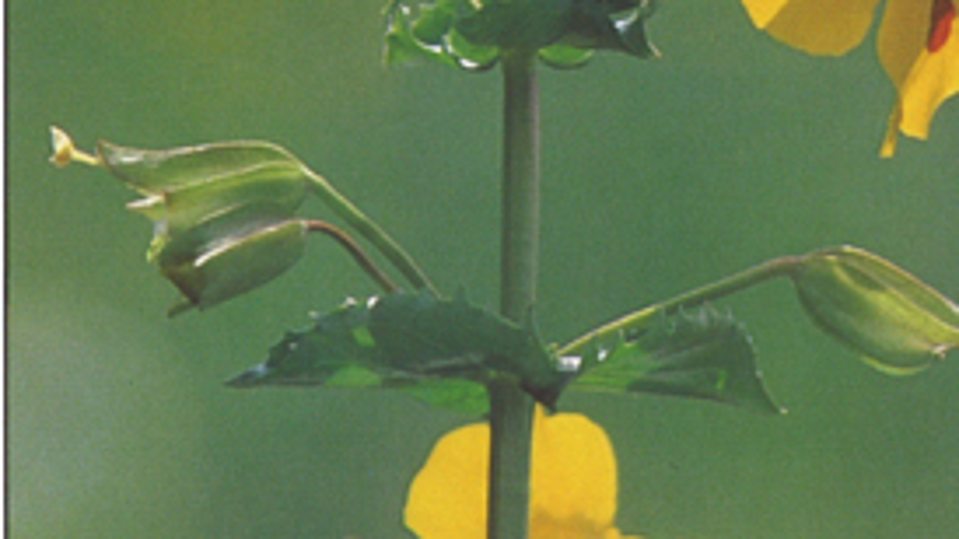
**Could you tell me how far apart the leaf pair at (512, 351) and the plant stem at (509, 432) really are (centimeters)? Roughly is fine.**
approx. 1 cm

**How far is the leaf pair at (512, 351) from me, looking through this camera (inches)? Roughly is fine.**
approx. 11 in

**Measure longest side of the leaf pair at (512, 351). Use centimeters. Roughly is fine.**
approx. 5 cm

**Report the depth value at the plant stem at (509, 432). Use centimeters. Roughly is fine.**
approx. 28 cm

